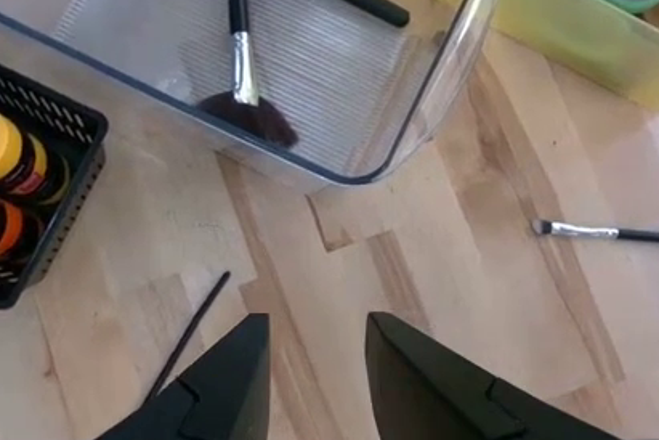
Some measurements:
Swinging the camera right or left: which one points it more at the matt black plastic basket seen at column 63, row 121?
left

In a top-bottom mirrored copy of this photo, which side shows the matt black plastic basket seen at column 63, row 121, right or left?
left

